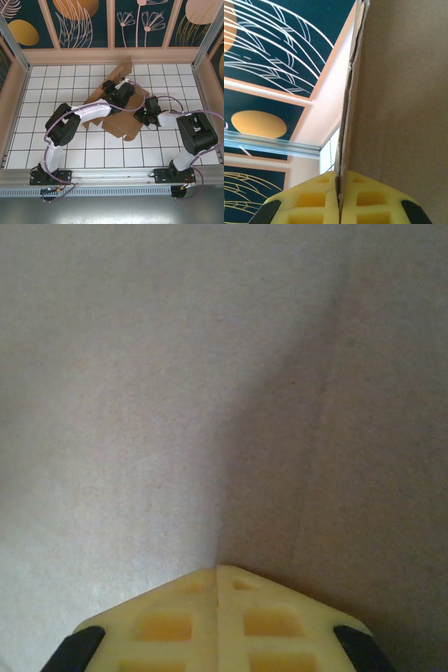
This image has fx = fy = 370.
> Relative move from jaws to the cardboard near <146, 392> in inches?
left by 0.8 / up by 1.7 / forward by 1.1
